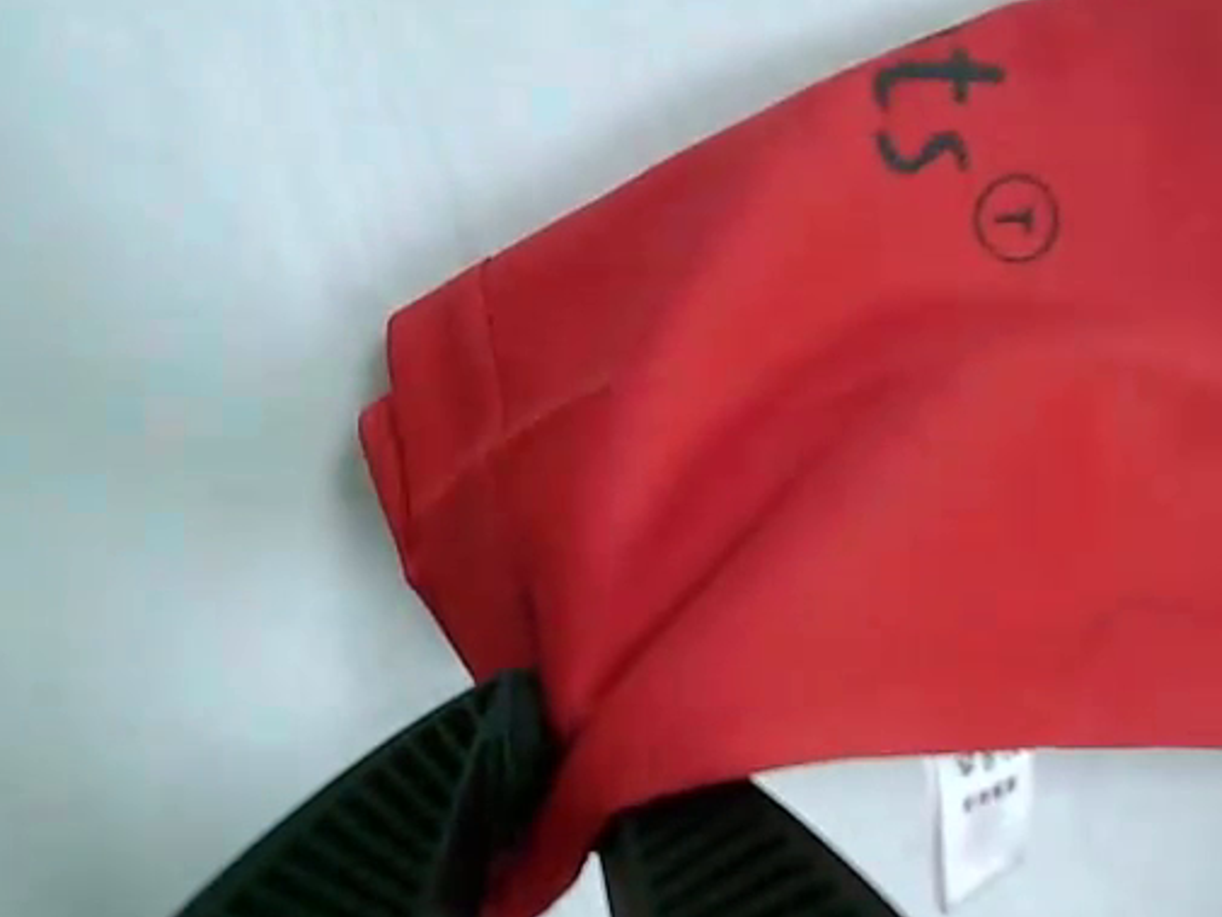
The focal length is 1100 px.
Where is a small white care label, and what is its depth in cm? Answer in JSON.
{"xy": [981, 804], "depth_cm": 19.1}
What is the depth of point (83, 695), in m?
0.188
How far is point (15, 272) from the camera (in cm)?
16.1
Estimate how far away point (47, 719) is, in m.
0.190
